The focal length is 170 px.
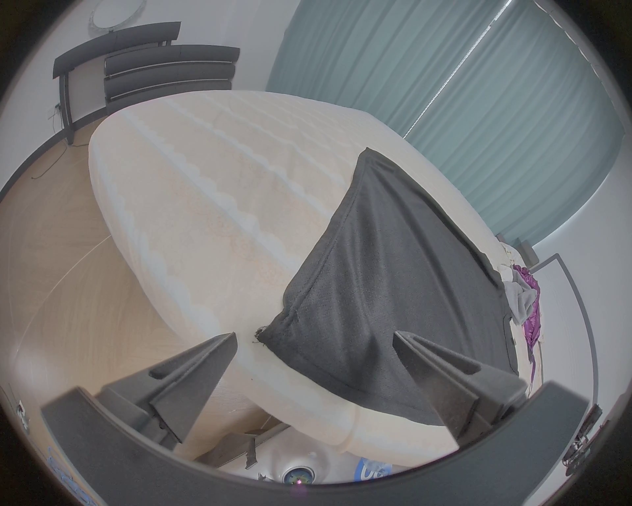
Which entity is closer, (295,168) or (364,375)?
(364,375)

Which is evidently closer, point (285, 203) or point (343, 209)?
point (285, 203)

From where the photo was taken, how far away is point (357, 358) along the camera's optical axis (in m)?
0.109

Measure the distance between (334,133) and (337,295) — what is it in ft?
1.260

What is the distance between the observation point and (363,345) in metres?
0.115

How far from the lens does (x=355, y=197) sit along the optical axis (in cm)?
21.5

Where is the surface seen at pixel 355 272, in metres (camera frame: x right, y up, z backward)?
(0.034, -0.017, -0.147)

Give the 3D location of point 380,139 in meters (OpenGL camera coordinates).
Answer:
(0.240, 0.422, -0.541)

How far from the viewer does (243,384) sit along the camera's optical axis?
9.0 cm

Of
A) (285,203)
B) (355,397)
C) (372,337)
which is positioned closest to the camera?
(355,397)

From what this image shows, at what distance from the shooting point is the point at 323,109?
1.598ft

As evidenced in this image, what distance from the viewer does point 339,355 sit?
10.6 cm

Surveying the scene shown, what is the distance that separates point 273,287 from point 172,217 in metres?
0.101

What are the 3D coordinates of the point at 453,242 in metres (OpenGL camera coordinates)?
(0.297, 0.023, -0.305)

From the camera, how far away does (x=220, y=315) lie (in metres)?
0.100

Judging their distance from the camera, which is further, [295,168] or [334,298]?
[295,168]

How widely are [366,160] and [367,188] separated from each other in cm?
10.6

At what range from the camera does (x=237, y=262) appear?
0.119 metres

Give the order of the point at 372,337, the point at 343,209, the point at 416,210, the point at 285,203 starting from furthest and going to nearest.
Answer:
the point at 416,210, the point at 343,209, the point at 285,203, the point at 372,337

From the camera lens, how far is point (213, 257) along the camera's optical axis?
0.373 ft

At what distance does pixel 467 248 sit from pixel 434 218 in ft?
0.476

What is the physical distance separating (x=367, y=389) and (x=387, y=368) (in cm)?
2.5

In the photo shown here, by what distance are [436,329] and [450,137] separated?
5.398ft
